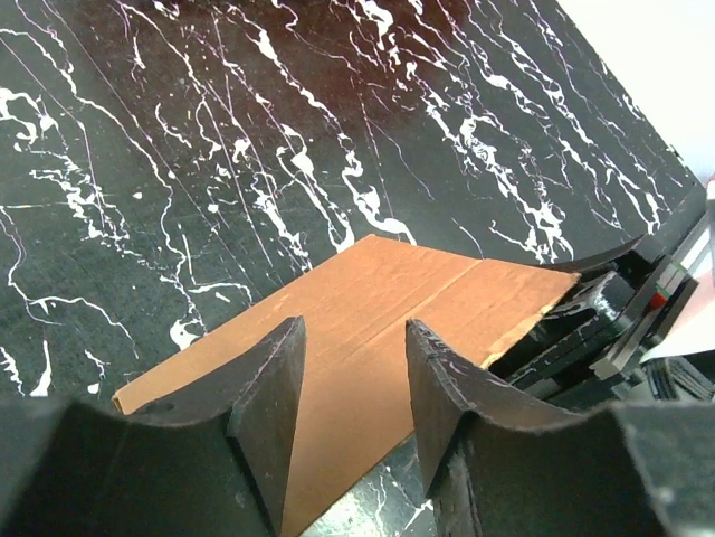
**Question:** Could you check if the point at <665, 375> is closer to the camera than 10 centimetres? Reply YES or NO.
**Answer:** NO.

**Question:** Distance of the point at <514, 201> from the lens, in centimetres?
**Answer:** 41.1 centimetres.

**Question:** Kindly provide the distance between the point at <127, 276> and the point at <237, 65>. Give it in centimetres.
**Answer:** 18.9 centimetres.

